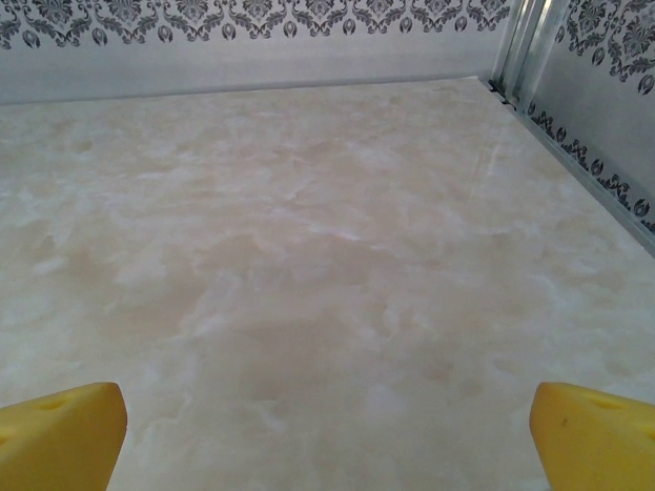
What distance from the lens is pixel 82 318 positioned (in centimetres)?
21.3

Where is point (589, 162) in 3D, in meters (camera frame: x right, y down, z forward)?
(0.249, -0.079, 0.390)

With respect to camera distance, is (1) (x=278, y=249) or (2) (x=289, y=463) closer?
(2) (x=289, y=463)

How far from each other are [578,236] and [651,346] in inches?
3.20

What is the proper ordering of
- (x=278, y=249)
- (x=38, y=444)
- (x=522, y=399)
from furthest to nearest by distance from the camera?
1. (x=278, y=249)
2. (x=522, y=399)
3. (x=38, y=444)

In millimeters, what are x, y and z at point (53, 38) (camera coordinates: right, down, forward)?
(-253, -191, 379)

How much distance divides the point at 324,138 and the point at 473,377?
0.225m

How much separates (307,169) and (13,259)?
0.195 meters

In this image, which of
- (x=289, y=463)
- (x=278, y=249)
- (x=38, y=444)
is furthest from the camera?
(x=278, y=249)

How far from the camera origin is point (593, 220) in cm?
27.5

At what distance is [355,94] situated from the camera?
40.3cm

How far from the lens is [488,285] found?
0.765 ft

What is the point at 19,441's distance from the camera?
0.065 metres

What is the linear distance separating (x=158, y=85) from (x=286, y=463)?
0.391 meters

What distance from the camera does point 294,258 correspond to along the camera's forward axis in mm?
246

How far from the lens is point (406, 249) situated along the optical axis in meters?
0.252

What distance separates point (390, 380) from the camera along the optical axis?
191 mm

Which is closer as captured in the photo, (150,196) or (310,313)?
(310,313)

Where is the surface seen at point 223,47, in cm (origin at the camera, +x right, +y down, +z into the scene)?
(-10.3, -19.6, 40.8)

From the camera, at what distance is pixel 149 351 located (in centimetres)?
20.0

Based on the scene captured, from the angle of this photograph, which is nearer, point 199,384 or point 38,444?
point 38,444

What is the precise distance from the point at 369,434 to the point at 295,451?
1.24 inches

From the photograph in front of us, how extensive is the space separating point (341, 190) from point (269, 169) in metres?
0.058
